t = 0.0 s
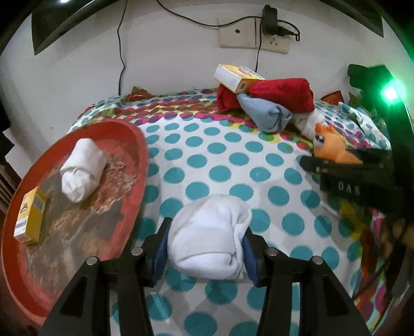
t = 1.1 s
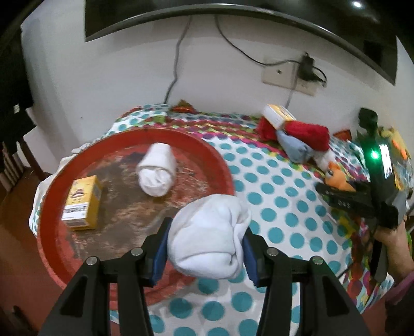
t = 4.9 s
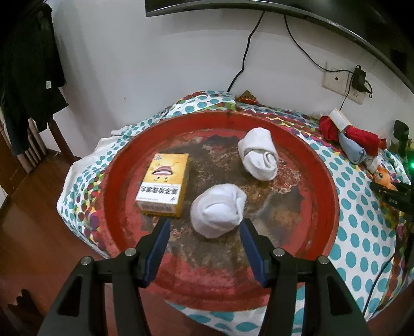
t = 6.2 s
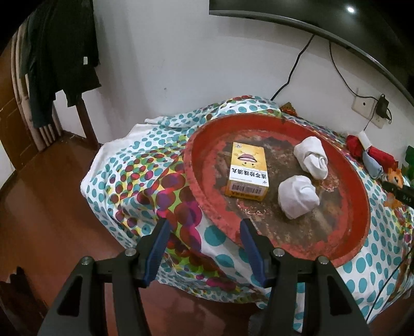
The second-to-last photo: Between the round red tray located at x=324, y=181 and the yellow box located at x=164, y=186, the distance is 0.220 m.
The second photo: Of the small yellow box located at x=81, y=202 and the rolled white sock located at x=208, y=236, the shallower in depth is the rolled white sock.
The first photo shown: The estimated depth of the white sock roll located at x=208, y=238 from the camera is 0.078 m.
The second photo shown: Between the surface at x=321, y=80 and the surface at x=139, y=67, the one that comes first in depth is the surface at x=321, y=80.
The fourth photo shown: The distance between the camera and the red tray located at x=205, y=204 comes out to 0.148 m.
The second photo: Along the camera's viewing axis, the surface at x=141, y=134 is 0.311 m out.
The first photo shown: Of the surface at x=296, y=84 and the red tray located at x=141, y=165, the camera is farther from the surface at x=296, y=84.
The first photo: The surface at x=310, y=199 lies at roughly 0.141 m from the camera.
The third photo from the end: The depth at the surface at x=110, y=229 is 0.187 m.
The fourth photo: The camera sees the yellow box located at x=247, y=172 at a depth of 0.195 m.
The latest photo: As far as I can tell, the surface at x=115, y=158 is 0.433 m from the camera.
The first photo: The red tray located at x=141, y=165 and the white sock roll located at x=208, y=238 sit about 0.093 m from each other.
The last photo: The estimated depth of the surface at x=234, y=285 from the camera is 0.246 m.
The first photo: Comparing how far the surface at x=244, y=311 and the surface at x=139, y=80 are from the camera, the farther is the surface at x=139, y=80.
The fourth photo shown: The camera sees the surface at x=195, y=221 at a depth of 0.179 m.
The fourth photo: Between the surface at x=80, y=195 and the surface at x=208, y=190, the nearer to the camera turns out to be the surface at x=208, y=190.
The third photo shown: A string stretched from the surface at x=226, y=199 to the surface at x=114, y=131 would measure 0.680 m.
